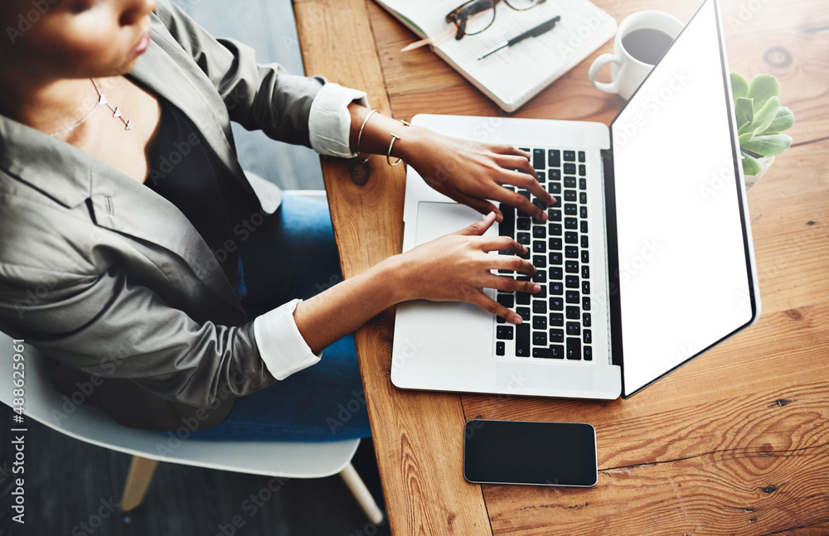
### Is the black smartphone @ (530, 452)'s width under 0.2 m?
Yes.

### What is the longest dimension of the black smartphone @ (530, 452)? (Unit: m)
I'd guess 0.146 m.

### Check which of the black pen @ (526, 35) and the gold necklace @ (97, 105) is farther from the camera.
I'd go with the black pen.

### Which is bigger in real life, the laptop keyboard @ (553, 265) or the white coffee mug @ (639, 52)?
The laptop keyboard, in real size.

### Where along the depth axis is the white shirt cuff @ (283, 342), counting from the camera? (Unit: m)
Depth: 0.687 m.

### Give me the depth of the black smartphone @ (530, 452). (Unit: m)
About 0.648 m.

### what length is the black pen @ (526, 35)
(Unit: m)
About 0.126 m, I think.

